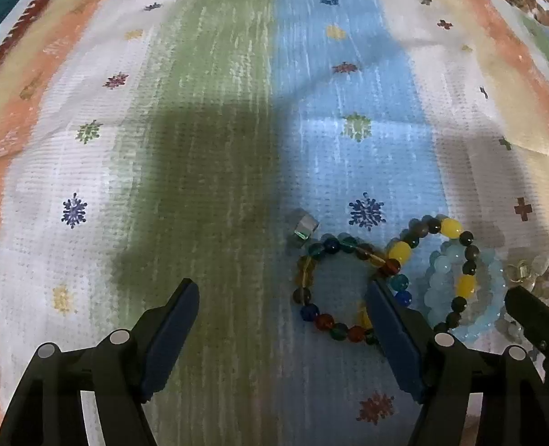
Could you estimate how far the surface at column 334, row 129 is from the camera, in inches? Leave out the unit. 6.7
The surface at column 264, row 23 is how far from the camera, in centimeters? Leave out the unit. 20.0
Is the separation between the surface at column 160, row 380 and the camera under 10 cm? Yes
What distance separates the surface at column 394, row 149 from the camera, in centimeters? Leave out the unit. 16.7
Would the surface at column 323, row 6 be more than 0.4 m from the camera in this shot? No
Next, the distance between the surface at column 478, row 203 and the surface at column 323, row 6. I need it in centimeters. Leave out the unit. 23.1
